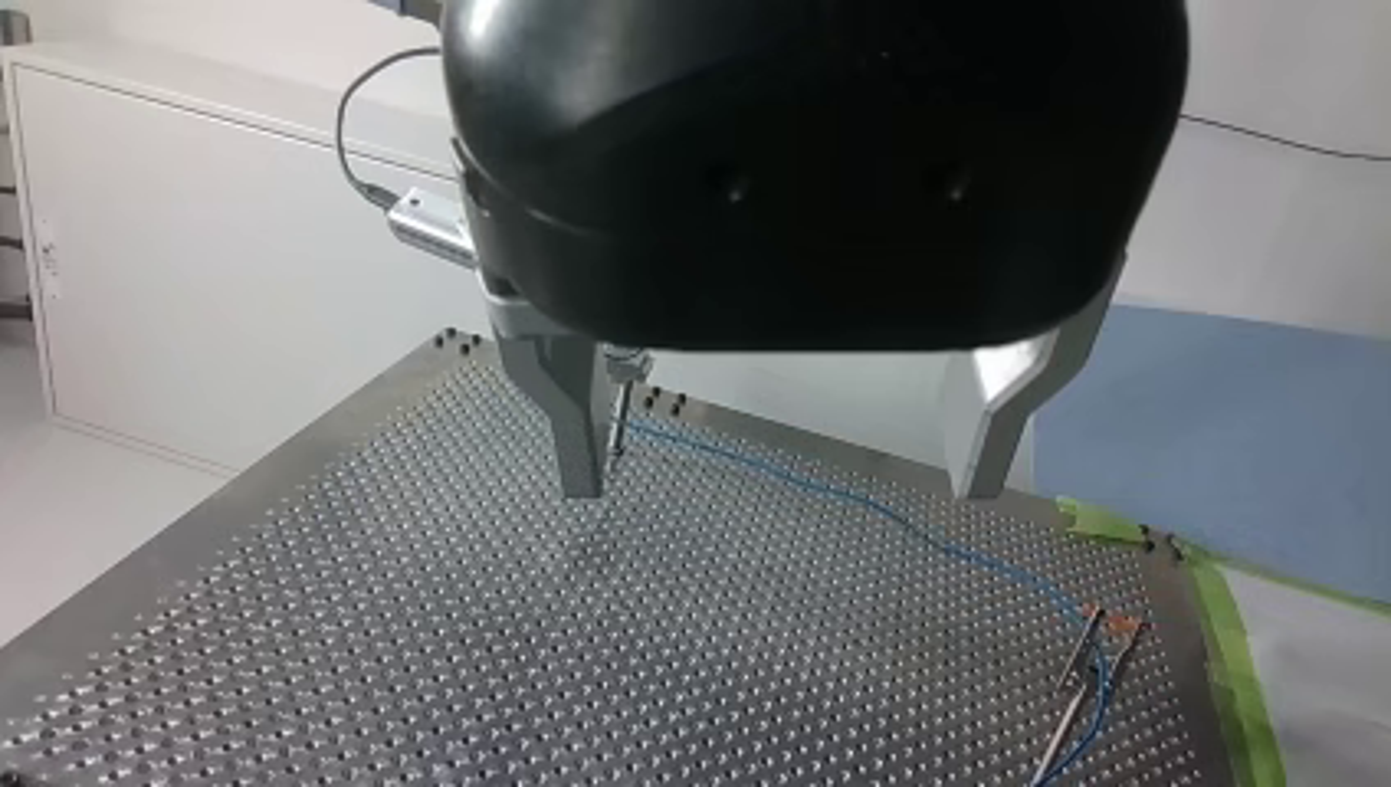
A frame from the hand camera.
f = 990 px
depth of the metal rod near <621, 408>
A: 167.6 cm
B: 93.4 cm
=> B
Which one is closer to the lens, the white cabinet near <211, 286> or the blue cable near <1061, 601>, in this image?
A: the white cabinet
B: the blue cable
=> B
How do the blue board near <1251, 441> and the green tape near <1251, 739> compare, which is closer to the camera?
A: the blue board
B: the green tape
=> B
